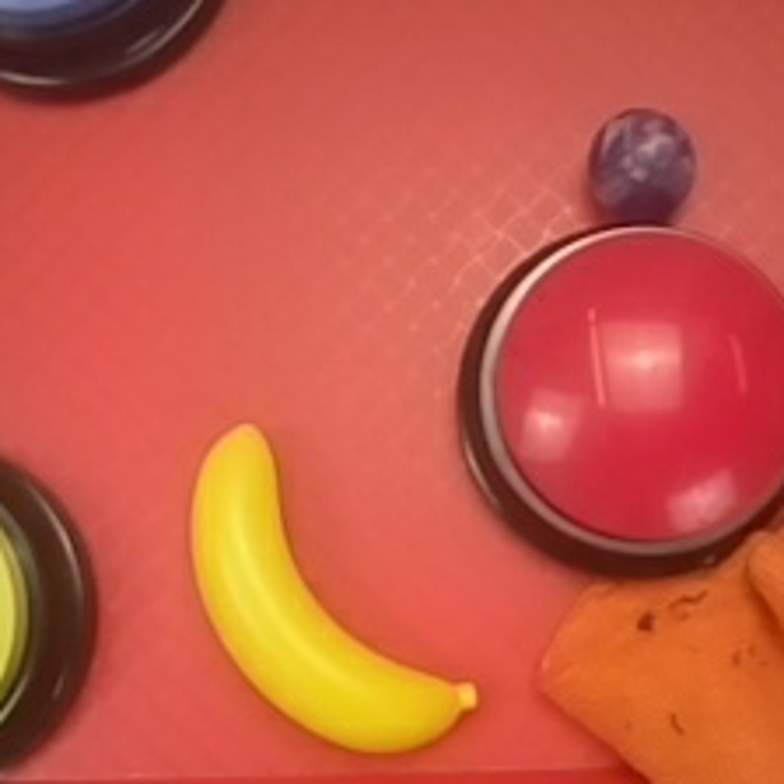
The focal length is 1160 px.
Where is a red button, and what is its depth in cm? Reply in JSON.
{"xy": [649, 393], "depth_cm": 26.3}
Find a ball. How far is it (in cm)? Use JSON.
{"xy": [635, 162], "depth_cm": 27.1}
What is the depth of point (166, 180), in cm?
29.6
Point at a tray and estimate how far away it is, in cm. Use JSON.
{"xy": [407, 78], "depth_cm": 29.8}
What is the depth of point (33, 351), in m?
0.292
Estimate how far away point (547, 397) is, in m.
0.265
